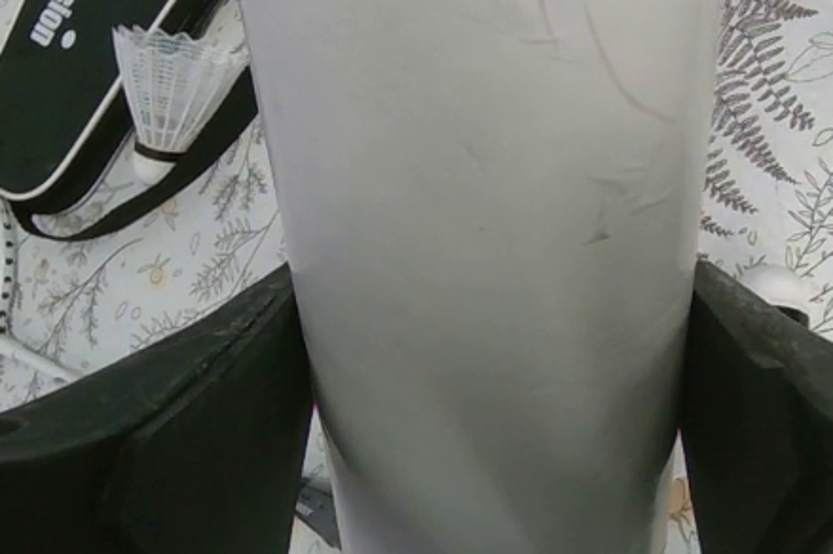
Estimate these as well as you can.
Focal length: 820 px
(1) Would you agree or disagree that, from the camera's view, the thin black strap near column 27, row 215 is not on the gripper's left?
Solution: Disagree
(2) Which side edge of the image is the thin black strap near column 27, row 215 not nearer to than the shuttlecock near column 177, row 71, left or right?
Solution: Right
